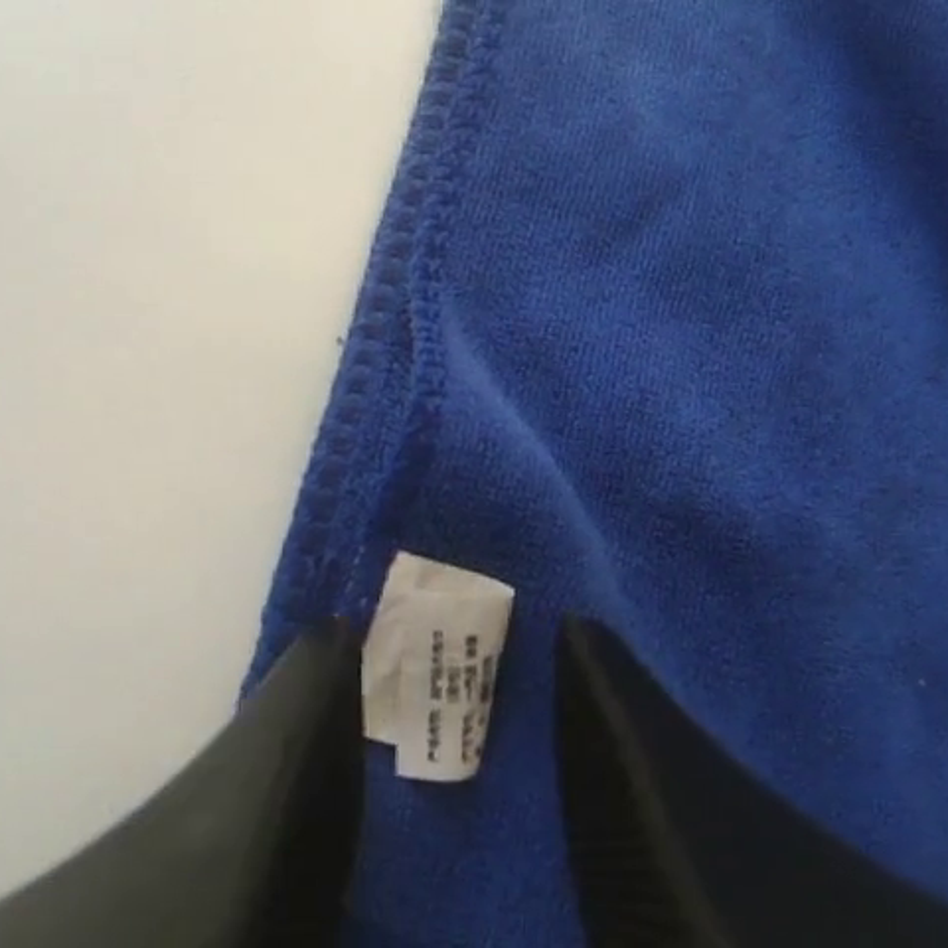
Are you pointing at the blue towel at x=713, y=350 closely enough that the miss is under 2 centimetres?
(1) No
(2) Yes
=> 1
what depth is the blue towel at
(1) 15.1 centimetres
(2) 4.0 centimetres
(3) 7.8 centimetres
(4) 29.1 centimetres
=> 1
How far apart sideways are the gripper tips and the small white tag, and in what direction (centimetres)?
=> Left 0.2 centimetres
How far must the jaws travel forward to reach the level of the small white tag (centimetres)?
=> 0.9 centimetres
